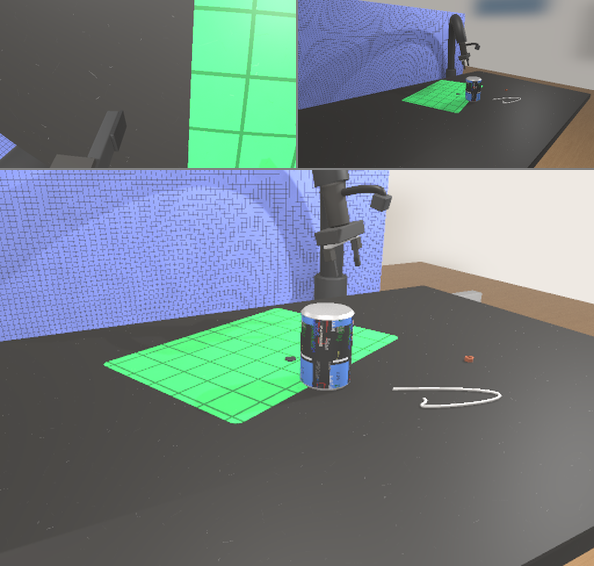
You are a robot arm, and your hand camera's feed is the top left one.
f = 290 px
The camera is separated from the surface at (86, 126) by 11.4 inches.
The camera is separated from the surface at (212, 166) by 10.4 inches.
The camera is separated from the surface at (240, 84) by 9.0 inches.
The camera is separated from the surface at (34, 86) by 11.5 inches.
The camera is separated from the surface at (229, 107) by 9.4 inches.
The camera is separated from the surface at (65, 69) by 10.8 inches.
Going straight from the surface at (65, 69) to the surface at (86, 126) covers 2.4 inches.
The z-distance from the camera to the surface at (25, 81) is 11.6 inches.
